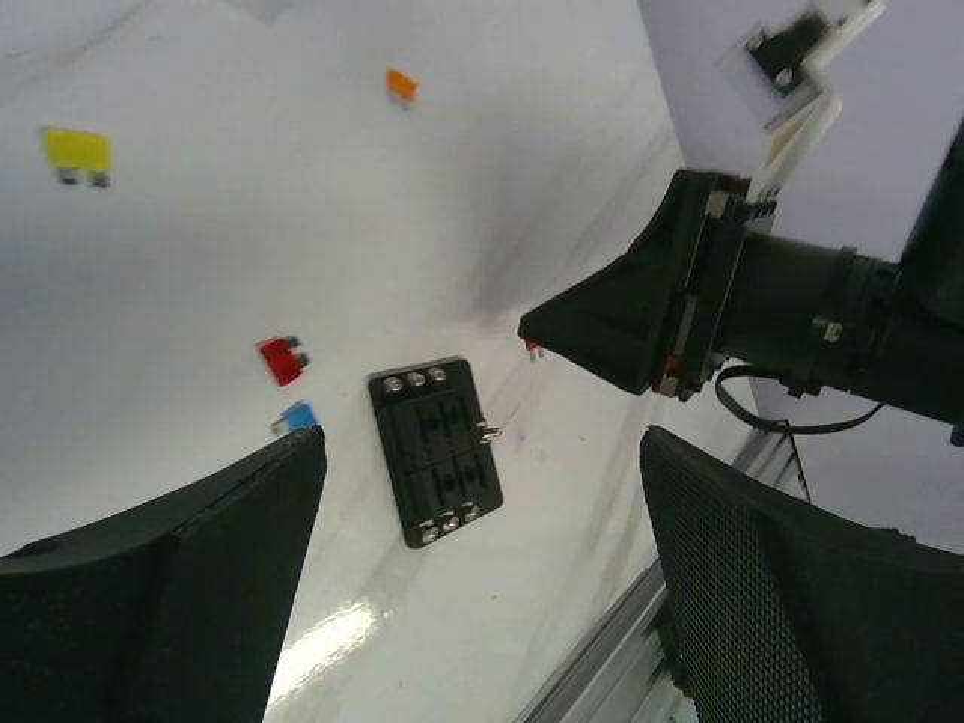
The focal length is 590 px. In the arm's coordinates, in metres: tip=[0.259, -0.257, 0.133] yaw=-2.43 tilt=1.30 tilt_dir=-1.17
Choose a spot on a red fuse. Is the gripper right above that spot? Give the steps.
Red fuse: at (286, 362)
Going straight down, the gripper lands at: (232, 471)
Offset right in the image ~ 0.017 m
Offset up in the image ~ 0.047 m
Image right, in the arm's axes = (cos(yaw), sin(yaw)) = (cos(-2.43), sin(-2.43)) = (-0.757, -0.653)
Image up, in the arm's axes = (-sin(yaw), cos(yaw)) = (0.653, -0.757)
Move = offset right * image right + offset up * image up = 0.017 * (-0.757, -0.653) + 0.047 * (0.653, -0.757) = (0.018, -0.047) m
Target = tip + move = (0.259, -0.257) + (0.018, -0.047) = (0.277, -0.304) m
Length of the move = sqrt(0.018**2 + (-0.047)**2) = 0.050 m
Lined up (within 0.02 m)? 0.050 >= 0.02, so no
